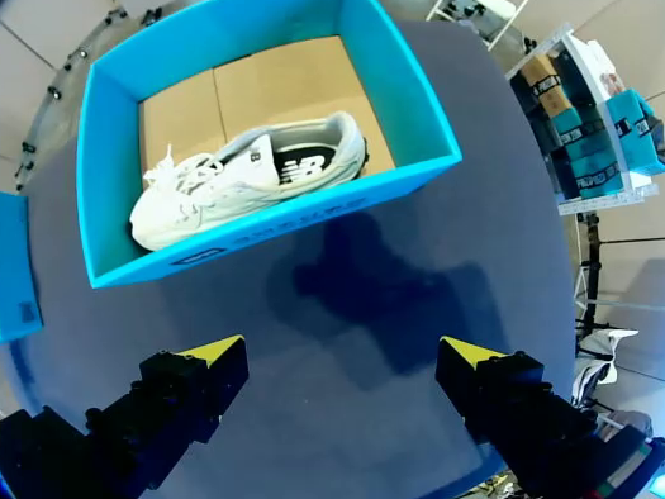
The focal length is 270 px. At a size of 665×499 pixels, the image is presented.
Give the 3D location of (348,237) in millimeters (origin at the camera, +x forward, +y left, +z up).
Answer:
(340, -21, 15)

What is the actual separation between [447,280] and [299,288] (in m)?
0.204

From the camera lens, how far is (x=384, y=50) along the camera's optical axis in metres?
0.239

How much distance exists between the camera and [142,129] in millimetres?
310

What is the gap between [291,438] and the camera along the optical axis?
328 millimetres

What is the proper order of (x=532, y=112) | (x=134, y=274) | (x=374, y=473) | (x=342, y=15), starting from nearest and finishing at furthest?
1. (x=134, y=274)
2. (x=342, y=15)
3. (x=374, y=473)
4. (x=532, y=112)

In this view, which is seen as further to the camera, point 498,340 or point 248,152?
point 498,340

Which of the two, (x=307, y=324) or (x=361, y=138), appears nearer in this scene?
(x=361, y=138)

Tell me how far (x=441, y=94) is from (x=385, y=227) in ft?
0.818

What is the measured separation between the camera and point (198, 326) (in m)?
0.322

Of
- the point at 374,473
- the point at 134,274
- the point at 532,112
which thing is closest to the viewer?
the point at 134,274

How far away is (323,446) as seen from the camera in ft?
1.088

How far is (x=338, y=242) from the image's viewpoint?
33.8 cm

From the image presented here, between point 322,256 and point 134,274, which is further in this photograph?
point 322,256

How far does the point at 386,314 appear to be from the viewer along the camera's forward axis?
0.342m

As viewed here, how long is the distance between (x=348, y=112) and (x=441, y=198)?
0.178 m

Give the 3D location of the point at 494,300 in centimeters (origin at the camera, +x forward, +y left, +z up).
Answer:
(35.7, -25.2, -8.2)

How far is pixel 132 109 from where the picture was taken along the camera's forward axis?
290 millimetres

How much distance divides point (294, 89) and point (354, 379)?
1.370ft

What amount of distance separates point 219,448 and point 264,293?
29.0cm

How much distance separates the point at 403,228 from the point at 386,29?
25.2cm

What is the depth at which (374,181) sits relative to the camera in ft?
0.663

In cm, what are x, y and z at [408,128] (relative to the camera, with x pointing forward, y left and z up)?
(27.0, -8.5, 13.6)
